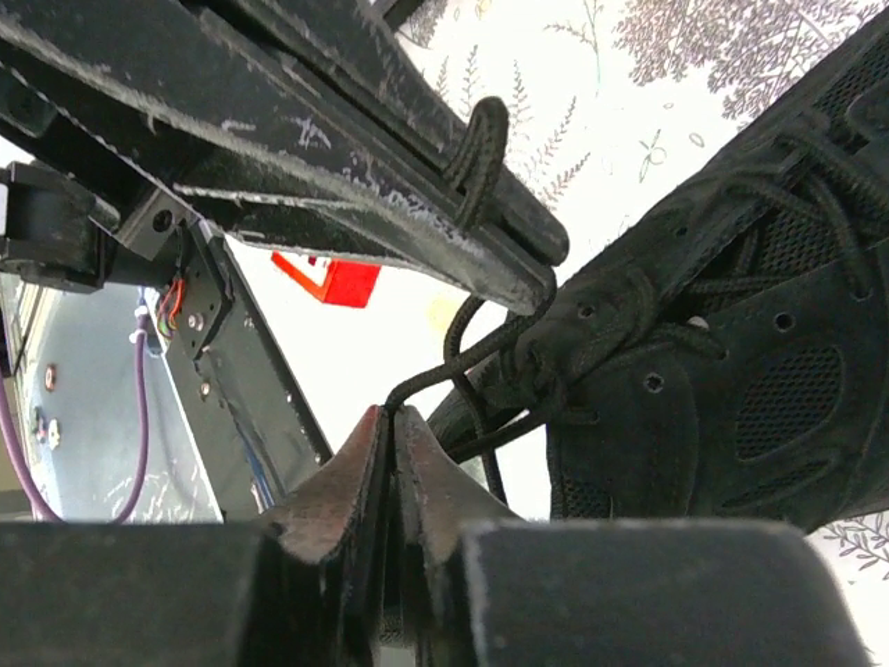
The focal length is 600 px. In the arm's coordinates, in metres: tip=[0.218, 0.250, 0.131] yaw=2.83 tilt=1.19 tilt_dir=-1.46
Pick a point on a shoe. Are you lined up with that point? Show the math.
Shoe: pixel (743, 364)
Where the gripper would land if lowered vertically: (455, 414)
Offset right in the image ≈ 0.068 m
Offset up in the image ≈ 0.009 m
Image right, in the arm's axes = (cos(yaw), sin(yaw)) = (cos(2.83), sin(2.83)) = (-0.952, 0.307)
Image up, in the arm's axes = (-sin(yaw), cos(yaw)) = (-0.307, -0.952)
Move = offset right · image right + offset up · image up = 0.068 · (-0.952, 0.307) + 0.009 · (-0.307, -0.952) = (-0.067, 0.012) m
Goal = tip + move = (0.218, 0.250) + (-0.067, 0.012) = (0.151, 0.262) m
Distance to move = √((-0.067)² + 0.012²) = 0.068 m
Lined up (within 0.02 m)? 0.068 ≥ 0.02, so no
